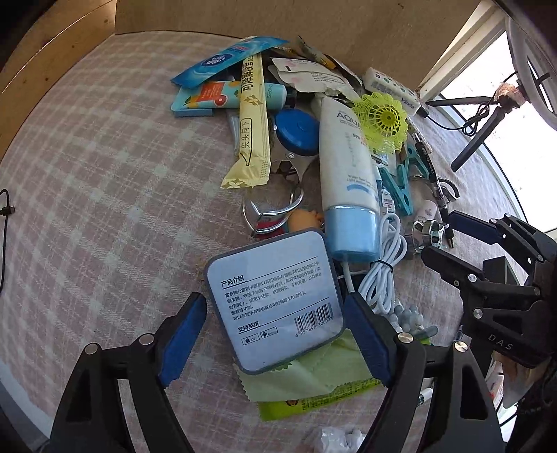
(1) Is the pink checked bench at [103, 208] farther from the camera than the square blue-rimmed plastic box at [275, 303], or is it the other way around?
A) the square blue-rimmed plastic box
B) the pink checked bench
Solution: B
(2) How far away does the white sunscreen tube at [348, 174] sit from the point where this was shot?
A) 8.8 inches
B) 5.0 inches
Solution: B
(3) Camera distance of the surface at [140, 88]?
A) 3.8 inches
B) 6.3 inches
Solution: B
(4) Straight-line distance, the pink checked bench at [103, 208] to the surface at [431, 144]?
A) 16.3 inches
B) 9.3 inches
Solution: A
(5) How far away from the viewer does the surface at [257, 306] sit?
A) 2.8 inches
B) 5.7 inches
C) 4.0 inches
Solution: C
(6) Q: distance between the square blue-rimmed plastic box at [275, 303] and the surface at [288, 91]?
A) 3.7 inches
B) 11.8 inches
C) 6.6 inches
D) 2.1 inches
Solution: C
